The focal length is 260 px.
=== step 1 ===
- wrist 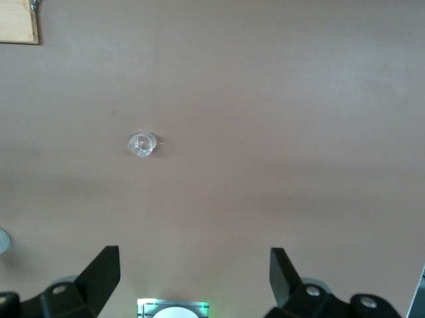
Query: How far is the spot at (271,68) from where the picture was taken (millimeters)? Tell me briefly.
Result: 561 millimetres from the camera.
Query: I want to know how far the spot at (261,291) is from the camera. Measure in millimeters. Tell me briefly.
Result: Estimated at 706 millimetres.
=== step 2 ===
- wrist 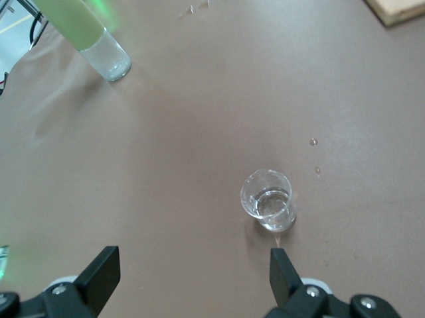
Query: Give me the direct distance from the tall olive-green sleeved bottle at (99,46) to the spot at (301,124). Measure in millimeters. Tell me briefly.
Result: 402 millimetres
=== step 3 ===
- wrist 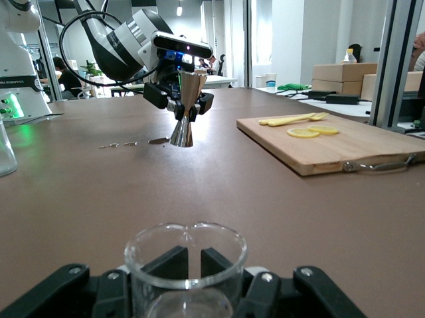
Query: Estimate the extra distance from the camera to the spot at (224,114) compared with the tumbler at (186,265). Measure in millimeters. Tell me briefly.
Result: Approximately 682 millimetres.
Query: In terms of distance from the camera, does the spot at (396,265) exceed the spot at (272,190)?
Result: Nope.
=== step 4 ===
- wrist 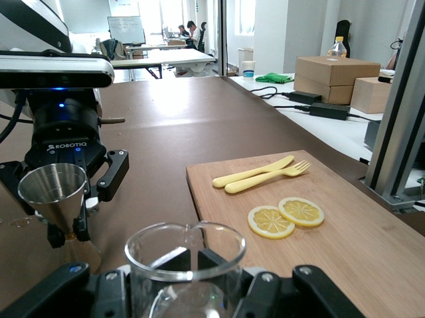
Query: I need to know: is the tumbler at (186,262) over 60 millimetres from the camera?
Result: Yep.
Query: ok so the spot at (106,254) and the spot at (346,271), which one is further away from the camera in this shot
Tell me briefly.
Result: Probably the spot at (106,254).
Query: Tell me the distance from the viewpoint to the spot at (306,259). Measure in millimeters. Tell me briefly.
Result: It's roughly 269 millimetres from the lens.
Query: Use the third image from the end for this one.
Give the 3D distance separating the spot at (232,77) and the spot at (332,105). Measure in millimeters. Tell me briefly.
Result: My estimate is 165 millimetres.
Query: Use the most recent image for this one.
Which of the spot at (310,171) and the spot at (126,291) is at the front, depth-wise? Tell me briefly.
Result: Looks like the spot at (126,291).
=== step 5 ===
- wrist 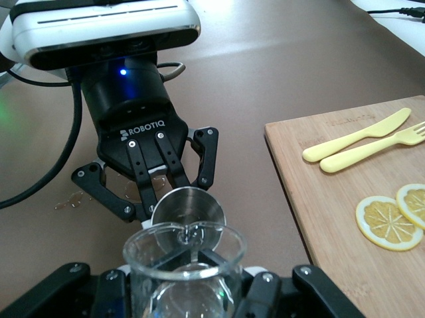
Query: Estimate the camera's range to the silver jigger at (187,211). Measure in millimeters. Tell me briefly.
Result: Around 186 millimetres.
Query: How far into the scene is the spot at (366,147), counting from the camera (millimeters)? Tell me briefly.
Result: I'd say 312 millimetres.
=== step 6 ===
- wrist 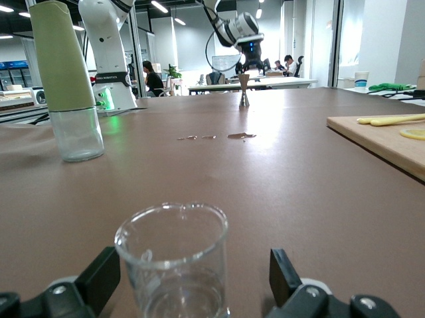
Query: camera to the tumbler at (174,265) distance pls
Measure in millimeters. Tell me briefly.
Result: It's roughly 138 millimetres from the lens.
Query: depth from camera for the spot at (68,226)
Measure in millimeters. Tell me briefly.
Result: That's 232 millimetres.
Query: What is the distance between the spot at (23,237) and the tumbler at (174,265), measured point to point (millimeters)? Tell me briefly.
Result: It comes to 165 millimetres.
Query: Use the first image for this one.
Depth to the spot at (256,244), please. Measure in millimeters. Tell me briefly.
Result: Depth: 669 millimetres.
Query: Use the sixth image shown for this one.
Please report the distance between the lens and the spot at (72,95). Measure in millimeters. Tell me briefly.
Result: I'd estimate 395 millimetres.
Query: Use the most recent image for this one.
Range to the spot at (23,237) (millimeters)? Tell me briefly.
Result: Maybe 220 millimetres.
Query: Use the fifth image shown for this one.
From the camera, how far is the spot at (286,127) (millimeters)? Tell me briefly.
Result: 371 millimetres or so.
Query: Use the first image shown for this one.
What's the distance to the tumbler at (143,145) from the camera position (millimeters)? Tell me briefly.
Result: Close to 594 millimetres.
